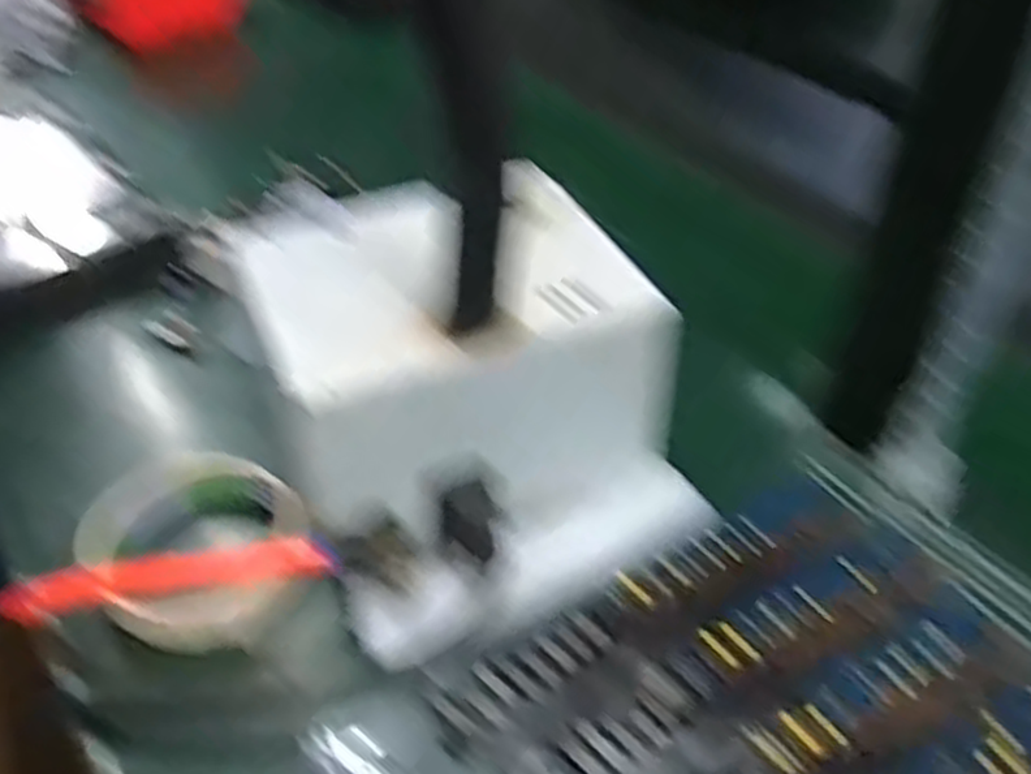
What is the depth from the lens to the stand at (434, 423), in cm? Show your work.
Edge pixels: (295, 182), (434, 656)
True size across the view ≈ 21.0 cm
Size in the image = √((434 - 295)² + (656 - 182)²) = 494 px
Focal length ≈ 970 px
Depth = focal length · true size / size in the image = 970 · 21.0 / 494 = 41.2 cm
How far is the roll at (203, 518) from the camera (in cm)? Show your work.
Edge pixels: (75, 530), (309, 530)
True size across the view ≈ 10.0 cm
Size in the image = 309 - 75 = 234 px
Depth = focal length · true size / size in the image = 970 · 10.0 / 234 = 41.5 cm
